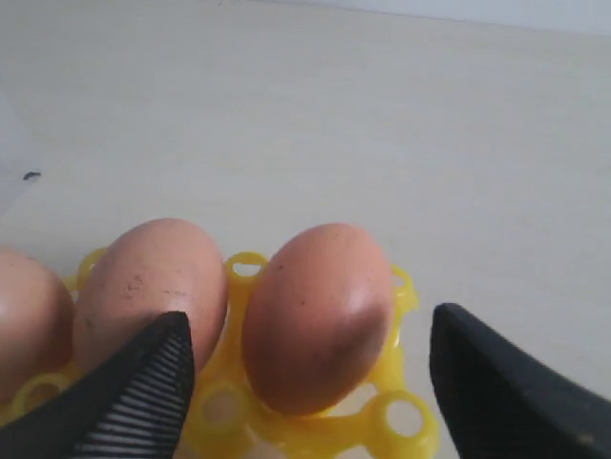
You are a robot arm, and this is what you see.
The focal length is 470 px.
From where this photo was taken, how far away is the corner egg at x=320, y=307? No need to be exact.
Approximately 12 cm

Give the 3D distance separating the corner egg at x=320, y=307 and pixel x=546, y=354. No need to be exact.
Approximately 12 cm

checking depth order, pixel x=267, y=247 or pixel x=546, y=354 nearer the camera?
Pixel x=546, y=354

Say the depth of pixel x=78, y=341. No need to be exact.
Approximately 13 cm

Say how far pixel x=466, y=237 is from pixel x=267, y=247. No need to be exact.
Approximately 10 cm

